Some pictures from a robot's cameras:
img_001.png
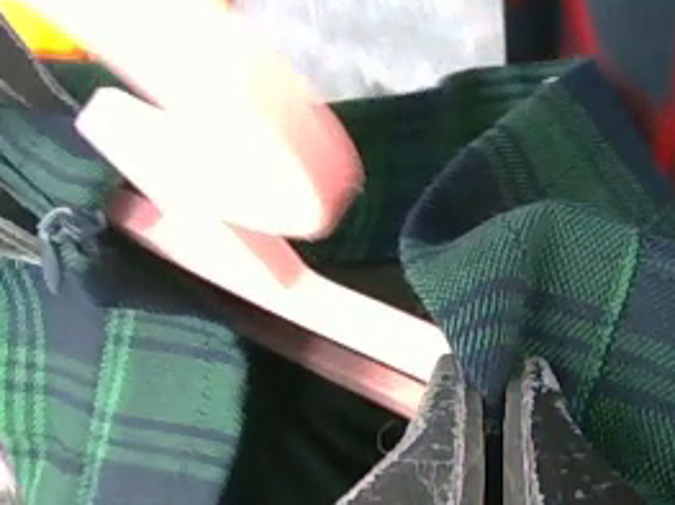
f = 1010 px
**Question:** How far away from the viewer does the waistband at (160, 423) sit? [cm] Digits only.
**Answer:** 23

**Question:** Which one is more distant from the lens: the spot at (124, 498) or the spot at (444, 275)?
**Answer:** spot at (124, 498)

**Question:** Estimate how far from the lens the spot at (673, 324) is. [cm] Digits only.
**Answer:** 15

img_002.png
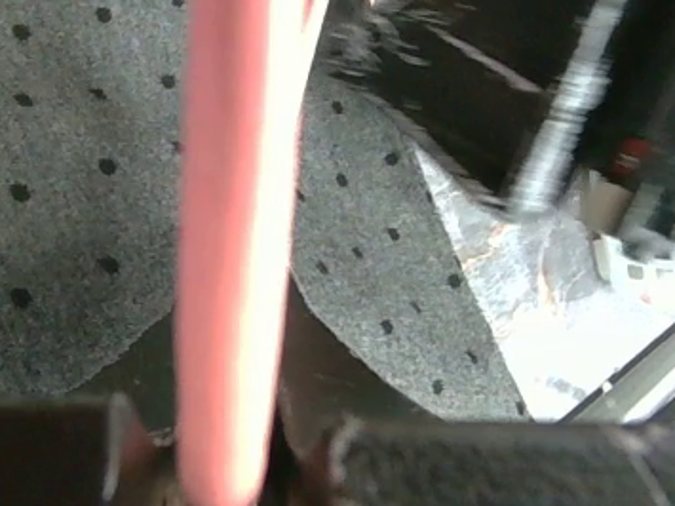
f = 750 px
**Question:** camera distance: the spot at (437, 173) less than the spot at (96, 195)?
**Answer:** No

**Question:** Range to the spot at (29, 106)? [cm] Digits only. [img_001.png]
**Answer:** 20

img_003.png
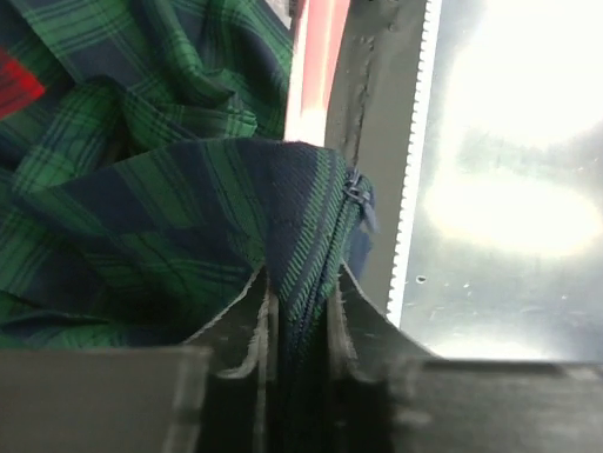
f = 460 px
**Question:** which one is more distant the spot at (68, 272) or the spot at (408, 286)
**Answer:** spot at (408, 286)

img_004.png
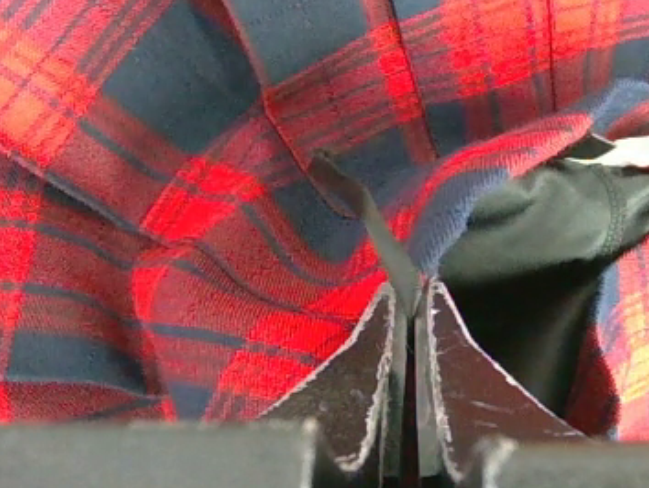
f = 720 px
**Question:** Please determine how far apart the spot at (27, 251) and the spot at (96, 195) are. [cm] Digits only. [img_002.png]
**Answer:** 2

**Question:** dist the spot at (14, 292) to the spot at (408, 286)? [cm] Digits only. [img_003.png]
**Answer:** 32

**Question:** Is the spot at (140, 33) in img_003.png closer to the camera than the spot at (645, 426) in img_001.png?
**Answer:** No

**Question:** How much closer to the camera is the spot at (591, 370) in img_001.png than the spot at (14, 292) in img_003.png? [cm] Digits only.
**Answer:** 16

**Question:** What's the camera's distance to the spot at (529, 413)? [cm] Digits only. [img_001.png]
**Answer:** 11

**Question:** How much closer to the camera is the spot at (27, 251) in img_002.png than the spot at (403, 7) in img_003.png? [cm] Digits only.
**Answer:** 30

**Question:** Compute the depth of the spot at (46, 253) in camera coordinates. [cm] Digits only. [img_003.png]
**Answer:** 33

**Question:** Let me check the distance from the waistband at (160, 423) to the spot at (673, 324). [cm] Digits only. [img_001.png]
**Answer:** 12

